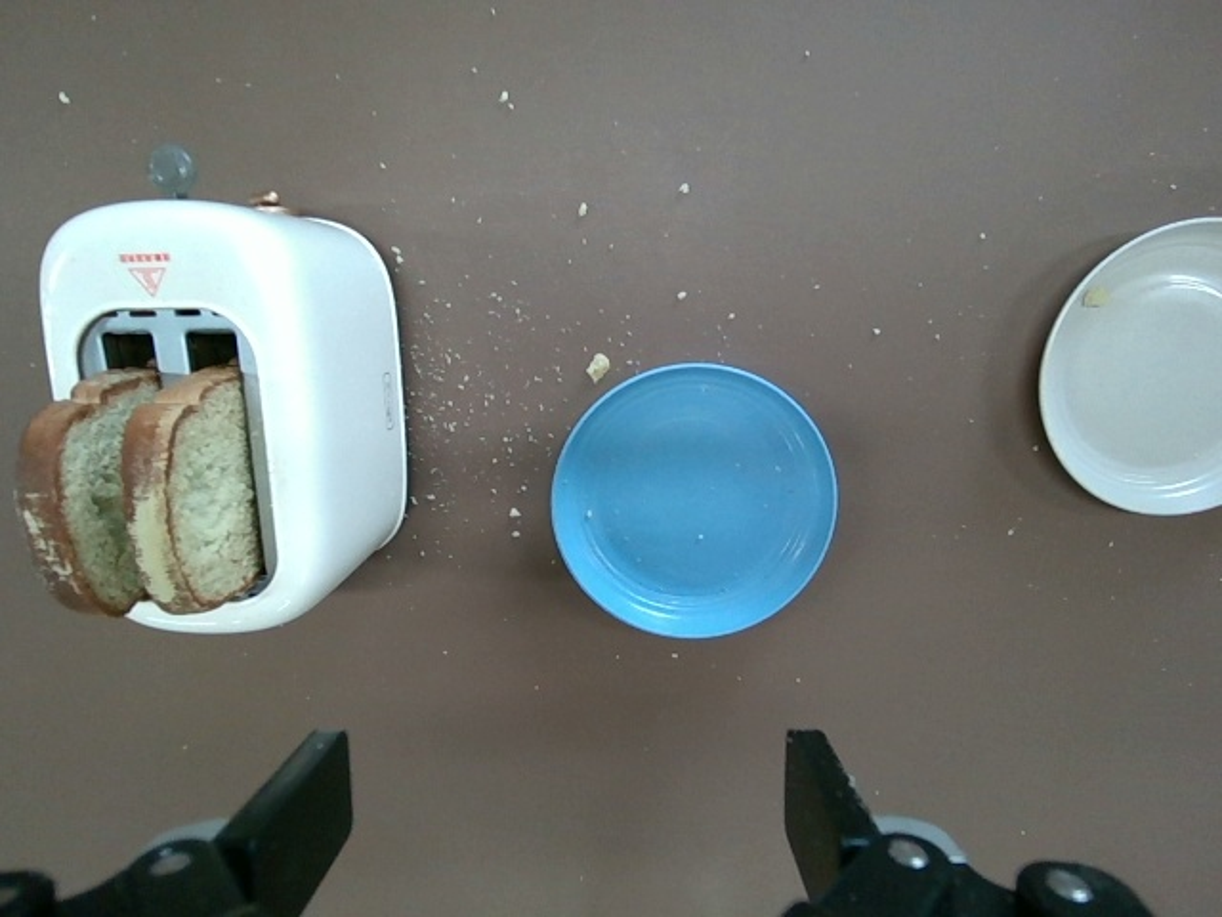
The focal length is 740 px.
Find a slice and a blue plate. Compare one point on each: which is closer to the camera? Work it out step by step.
Slice: pixel (69, 482), depth ≈ 30.9 cm
Blue plate: pixel (694, 488), depth ≈ 53.0 cm
Comparison: 30.9 < 53.0
Closer: slice
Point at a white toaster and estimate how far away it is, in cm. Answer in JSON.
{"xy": [180, 285], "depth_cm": 34.9}
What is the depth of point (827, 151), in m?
0.48
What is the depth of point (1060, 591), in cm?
55.1
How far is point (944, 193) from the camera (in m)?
0.49
